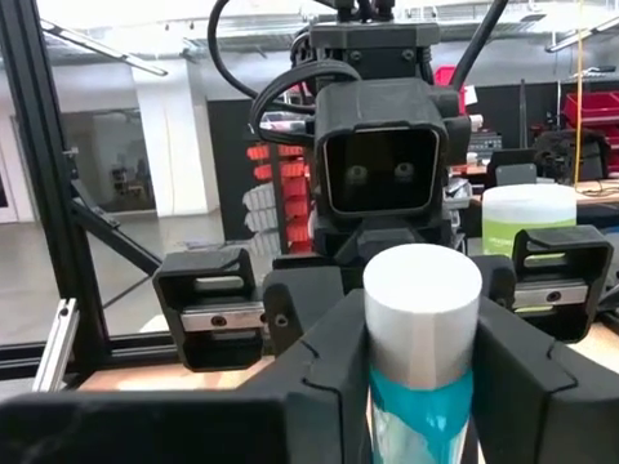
What's the white cap seen at (422, 277)'s width? Report lengths in cm. No need to be exact.
2 cm.
How long would the white cap seen at (422, 277) be if I held it up to a ruler? Report lengths in cm. No need to be exact.
3 cm.
What's the depth of the white cap seen at (422, 277) in this frame? Report lengths in cm. No need to be exact.
8 cm.
